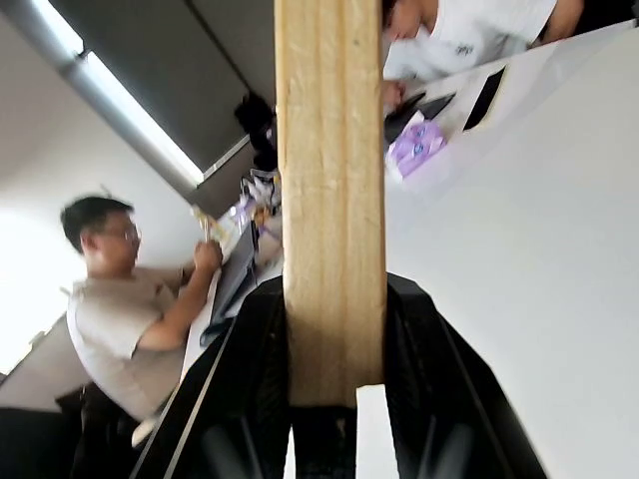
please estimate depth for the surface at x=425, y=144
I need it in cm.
65.9

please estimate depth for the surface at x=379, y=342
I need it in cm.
7.2

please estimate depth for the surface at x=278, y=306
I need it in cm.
7.1

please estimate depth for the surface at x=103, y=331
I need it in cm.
85.5

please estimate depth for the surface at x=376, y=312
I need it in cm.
7.1

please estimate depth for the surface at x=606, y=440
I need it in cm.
20.2

